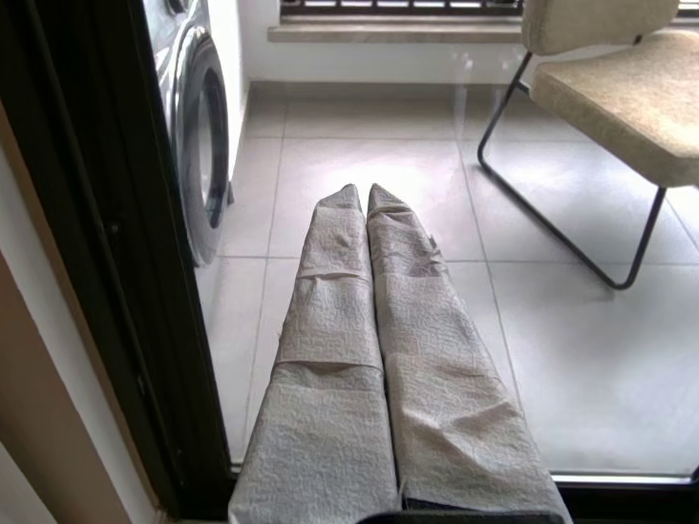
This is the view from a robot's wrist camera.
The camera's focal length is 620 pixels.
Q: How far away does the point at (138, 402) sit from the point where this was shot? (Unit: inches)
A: 34.1 in
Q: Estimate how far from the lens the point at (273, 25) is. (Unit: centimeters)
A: 202.7 cm
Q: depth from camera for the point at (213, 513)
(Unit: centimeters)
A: 112.8 cm
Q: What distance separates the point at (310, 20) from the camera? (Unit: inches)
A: 81.6 in
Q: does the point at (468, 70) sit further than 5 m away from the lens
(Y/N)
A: N
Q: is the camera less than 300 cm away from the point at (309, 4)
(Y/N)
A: Y
